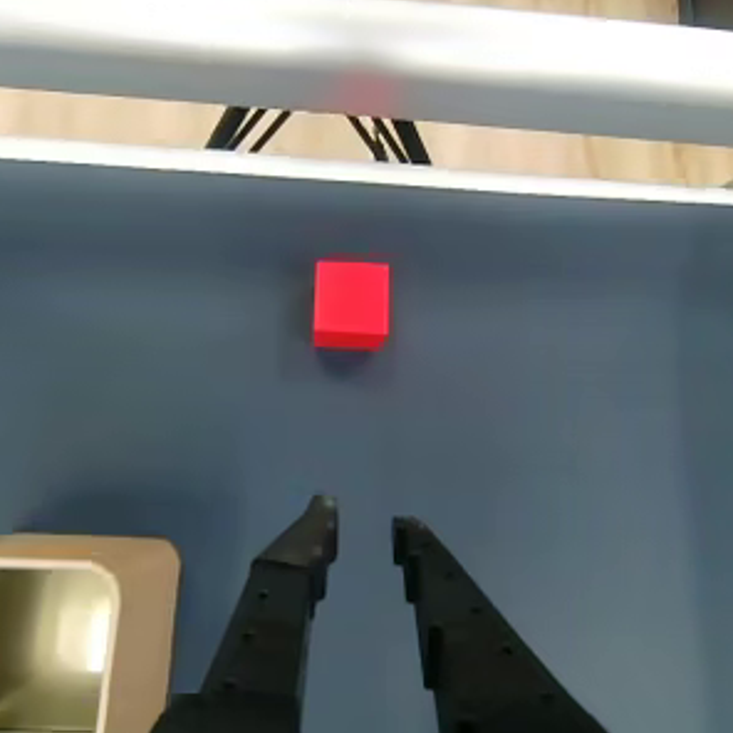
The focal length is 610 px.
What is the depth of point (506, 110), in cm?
20.8
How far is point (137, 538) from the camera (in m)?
0.25
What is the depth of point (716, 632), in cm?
25.9
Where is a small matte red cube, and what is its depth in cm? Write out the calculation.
Location: (350, 288)
Edges: (352, 261), (352, 347)
Apparent span = 347 - 261 = 86 px
Real span: about 3.6 cm
Depth = focal length * real span / apparent span = 610 * 3.6 / 86 = 25.5 cm
